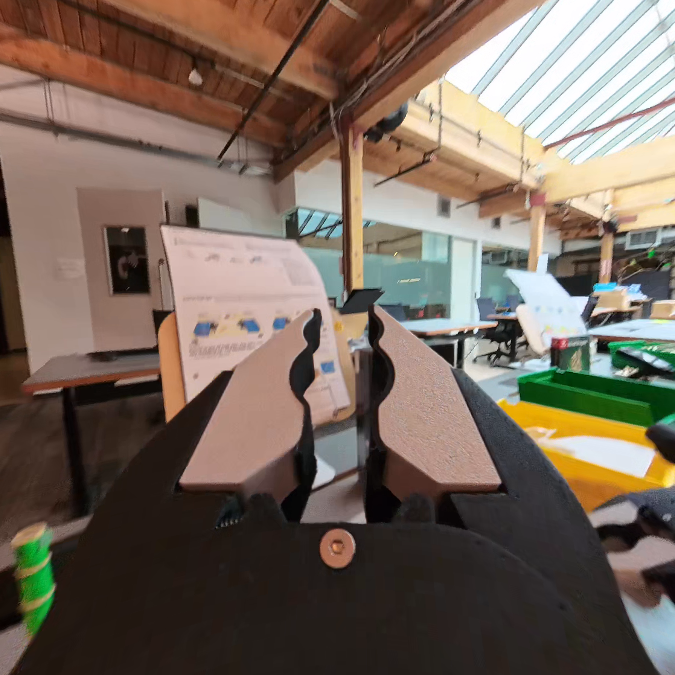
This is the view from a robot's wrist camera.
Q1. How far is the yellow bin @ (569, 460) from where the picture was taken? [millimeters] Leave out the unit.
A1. 462

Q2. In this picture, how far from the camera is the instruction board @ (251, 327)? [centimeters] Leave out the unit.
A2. 54.5

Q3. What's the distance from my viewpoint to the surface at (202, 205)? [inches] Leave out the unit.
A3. 156.2

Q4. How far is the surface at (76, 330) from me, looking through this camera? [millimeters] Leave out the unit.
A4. 3681

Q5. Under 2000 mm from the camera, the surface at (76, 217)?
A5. No

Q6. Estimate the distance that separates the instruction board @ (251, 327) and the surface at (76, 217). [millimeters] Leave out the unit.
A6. 4362

